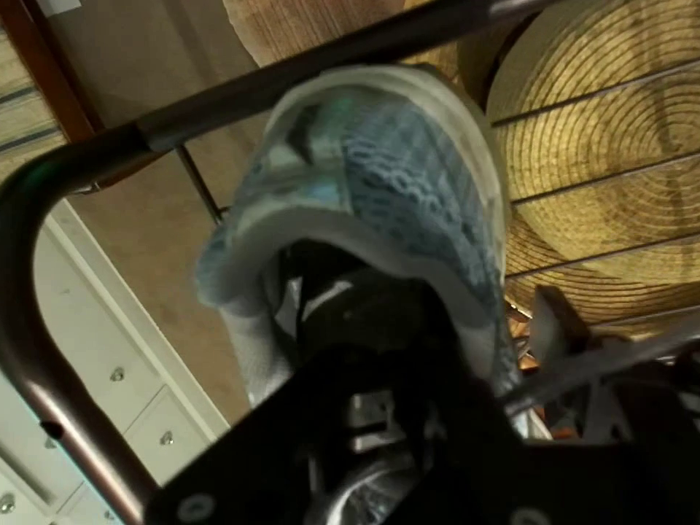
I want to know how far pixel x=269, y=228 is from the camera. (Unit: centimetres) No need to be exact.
Around 12 cm
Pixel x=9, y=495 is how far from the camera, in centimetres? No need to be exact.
Around 121 cm
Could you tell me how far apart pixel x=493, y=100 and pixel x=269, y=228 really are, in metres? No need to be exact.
Around 0.19 m
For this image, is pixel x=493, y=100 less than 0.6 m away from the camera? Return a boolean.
True
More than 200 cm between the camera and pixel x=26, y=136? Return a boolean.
False
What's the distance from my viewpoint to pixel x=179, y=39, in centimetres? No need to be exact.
Around 135 cm
